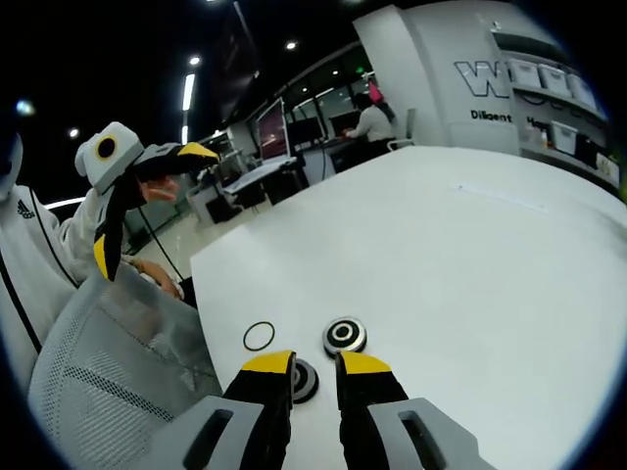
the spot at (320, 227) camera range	419 mm
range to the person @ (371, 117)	1757 mm
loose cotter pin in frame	nope
